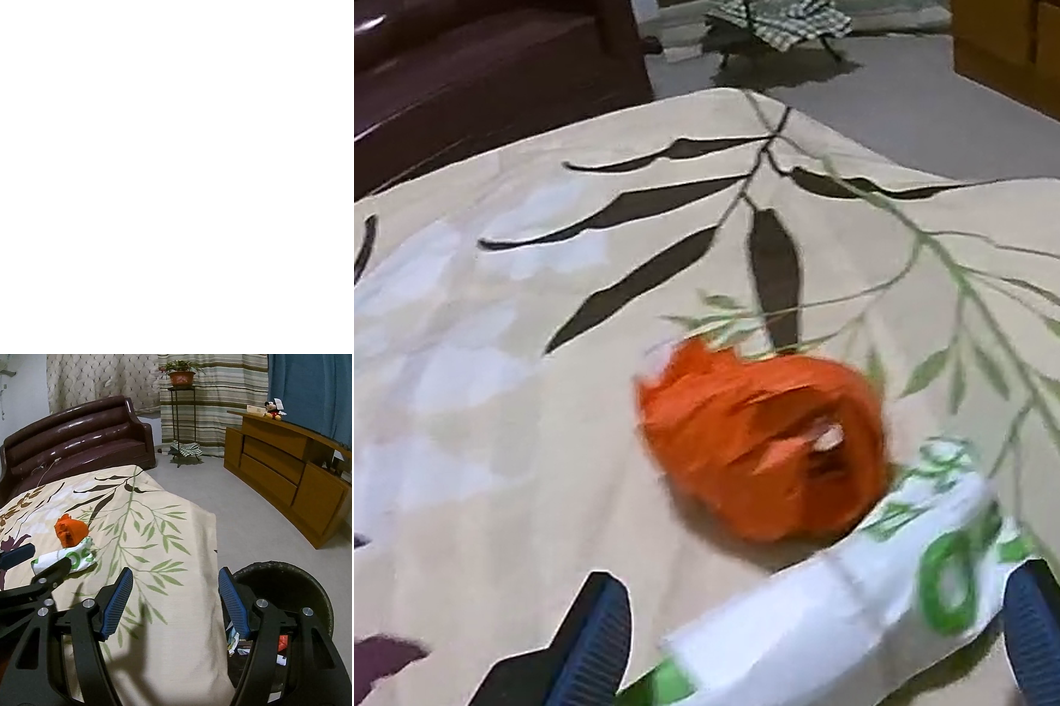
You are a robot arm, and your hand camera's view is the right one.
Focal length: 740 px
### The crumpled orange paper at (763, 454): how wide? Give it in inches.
2.1 in

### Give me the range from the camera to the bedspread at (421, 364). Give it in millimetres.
223 mm

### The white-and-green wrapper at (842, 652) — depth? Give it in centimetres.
11.9 cm

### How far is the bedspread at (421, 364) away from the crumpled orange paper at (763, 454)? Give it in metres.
0.146 m

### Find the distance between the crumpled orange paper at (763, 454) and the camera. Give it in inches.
5.8 in

